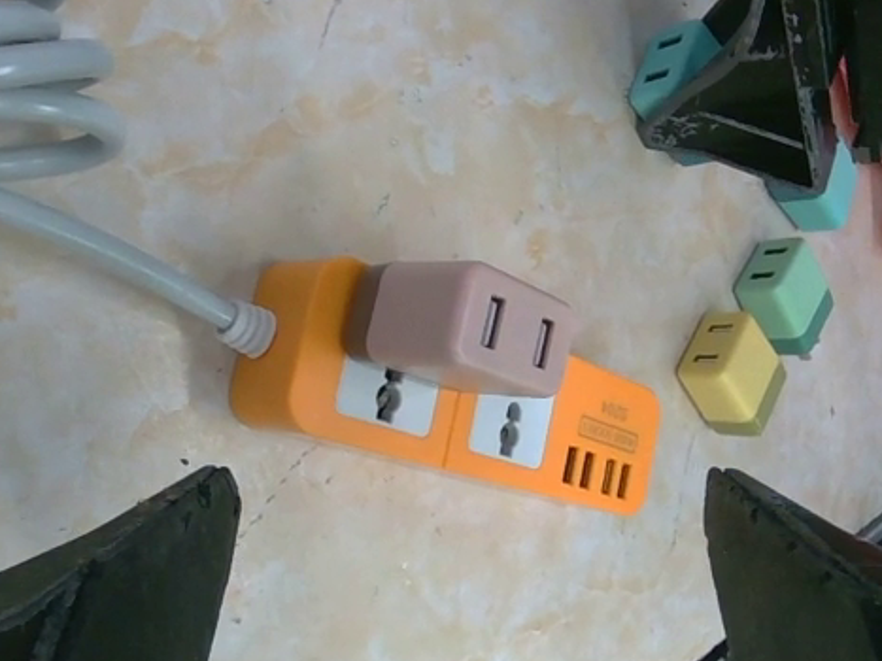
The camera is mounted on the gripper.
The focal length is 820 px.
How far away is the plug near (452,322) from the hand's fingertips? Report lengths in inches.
About 1.9 inches from the plug near (452,322).

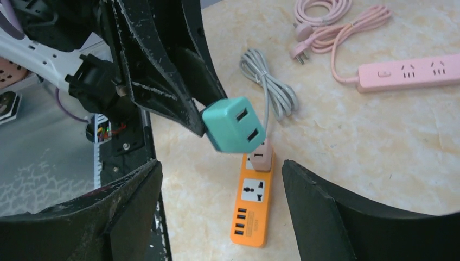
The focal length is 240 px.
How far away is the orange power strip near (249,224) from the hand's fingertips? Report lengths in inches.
About 8.7 inches from the orange power strip near (249,224).

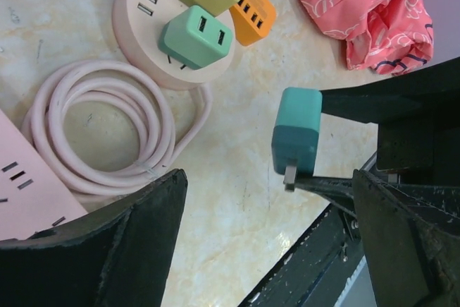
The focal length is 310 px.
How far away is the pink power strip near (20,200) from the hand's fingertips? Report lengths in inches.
About 5.8 inches from the pink power strip near (20,200).

